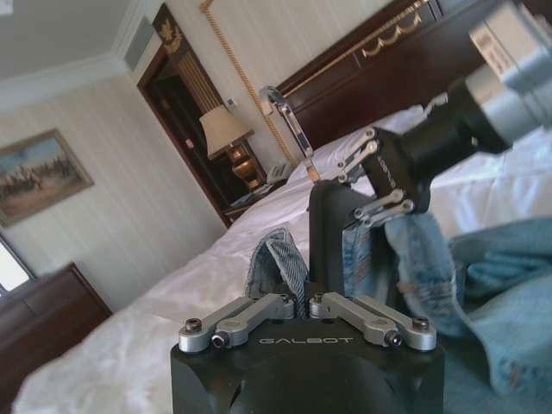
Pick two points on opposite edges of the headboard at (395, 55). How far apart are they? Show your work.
Real span ≈ 55.2 cm
Endpoints: (369, 19), (428, 101)
Span in pixels = √((428 − 369)² + (101 − 19)²) = 101 px
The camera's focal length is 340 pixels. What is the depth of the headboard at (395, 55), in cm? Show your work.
Depth = focal length × real span ÷ span in pixels = 340 × 55.2 ÷ 101 = 185.8 cm
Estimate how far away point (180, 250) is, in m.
3.795
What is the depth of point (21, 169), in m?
3.014
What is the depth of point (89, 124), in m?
3.434
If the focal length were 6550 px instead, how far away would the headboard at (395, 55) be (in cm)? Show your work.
Depth = focal length × real span ÷ span in pixels = 6550 × 55.2 ÷ 101 = 3579.8 cm
